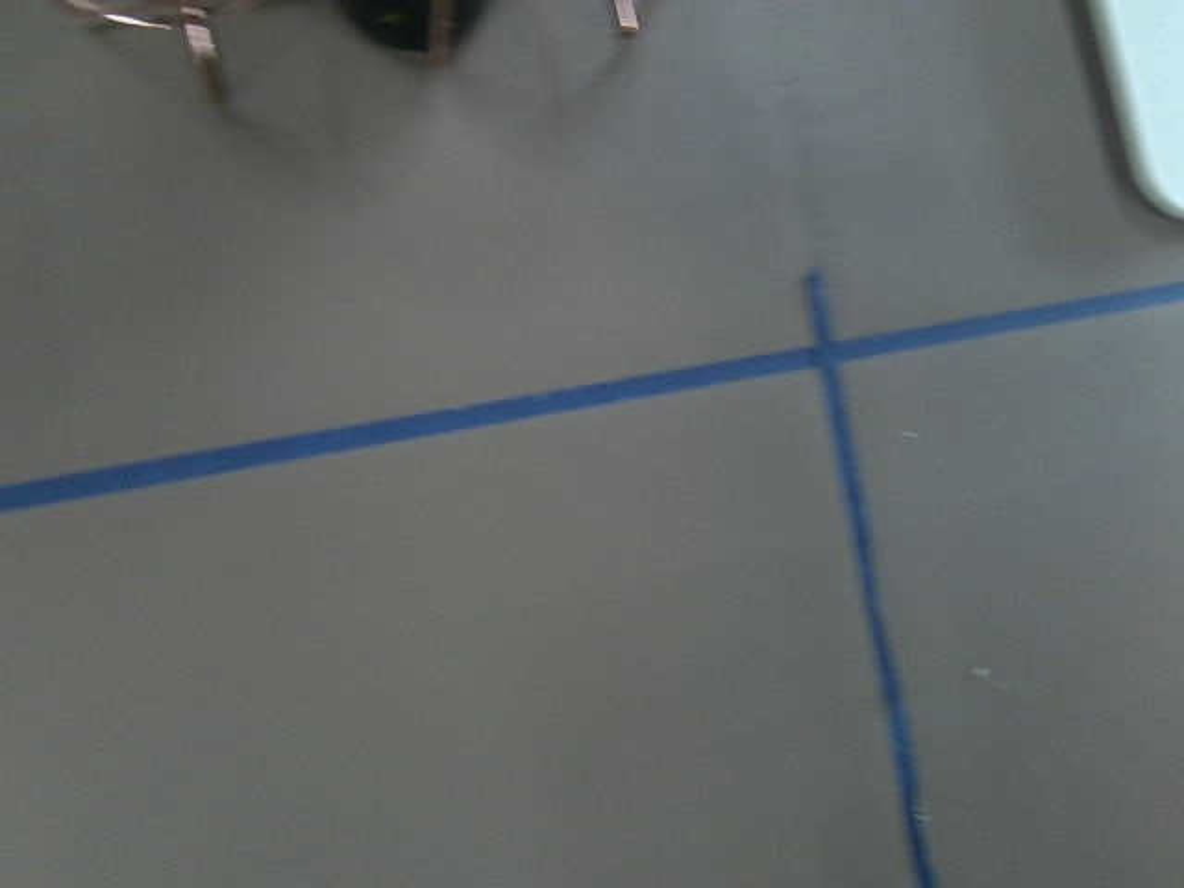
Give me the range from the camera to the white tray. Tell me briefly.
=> The white tray is at a depth of 44.9 centimetres.
